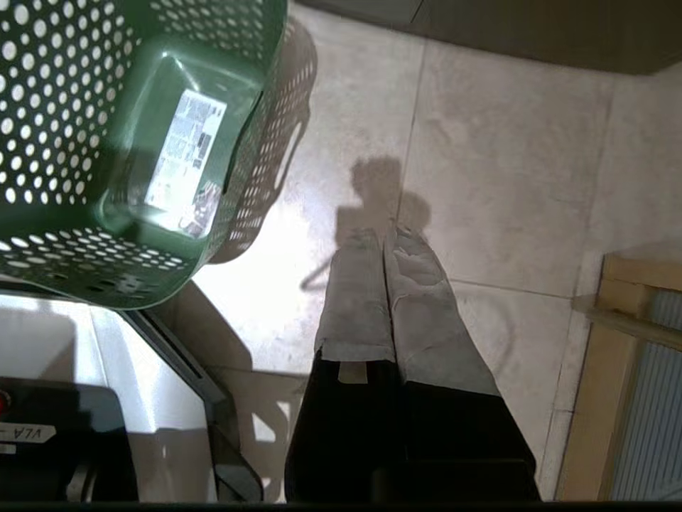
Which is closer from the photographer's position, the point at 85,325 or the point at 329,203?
the point at 85,325

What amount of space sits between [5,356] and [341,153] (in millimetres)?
531

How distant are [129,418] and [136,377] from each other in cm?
4.7

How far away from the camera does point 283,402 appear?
2.553 feet

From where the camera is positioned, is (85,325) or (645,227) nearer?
(85,325)

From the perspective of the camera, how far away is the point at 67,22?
0.54 meters

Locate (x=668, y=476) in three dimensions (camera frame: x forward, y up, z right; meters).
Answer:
(0.619, -0.298, 0.444)

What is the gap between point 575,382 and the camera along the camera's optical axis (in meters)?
0.82

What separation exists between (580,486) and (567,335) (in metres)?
0.26

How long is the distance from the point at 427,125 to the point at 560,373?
496mm

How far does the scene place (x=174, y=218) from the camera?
29.47 inches

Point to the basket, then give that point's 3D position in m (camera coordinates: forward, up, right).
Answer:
[15,143], at (0.533, 0.130, -0.376)

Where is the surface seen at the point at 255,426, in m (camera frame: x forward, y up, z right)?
(0.774, -0.284, -0.143)

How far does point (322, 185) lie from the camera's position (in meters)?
0.77

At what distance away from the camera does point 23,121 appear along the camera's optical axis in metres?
0.54

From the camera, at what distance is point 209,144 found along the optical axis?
746 millimetres

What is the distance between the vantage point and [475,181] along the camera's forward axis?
0.79 meters

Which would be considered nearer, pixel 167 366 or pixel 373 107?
pixel 167 366
